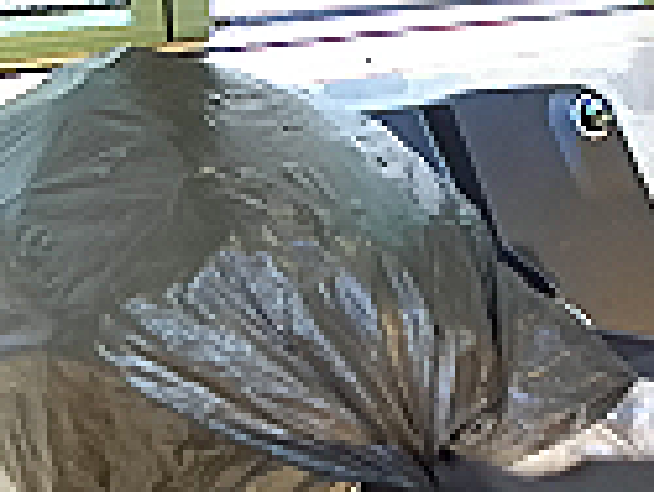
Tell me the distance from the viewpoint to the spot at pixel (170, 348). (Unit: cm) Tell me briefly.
It's about 13.8 centimeters away.

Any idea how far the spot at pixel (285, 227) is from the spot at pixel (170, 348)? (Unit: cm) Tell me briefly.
Close to 5.1 centimeters.

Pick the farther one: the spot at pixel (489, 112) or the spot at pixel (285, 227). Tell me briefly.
The spot at pixel (489, 112) is more distant.

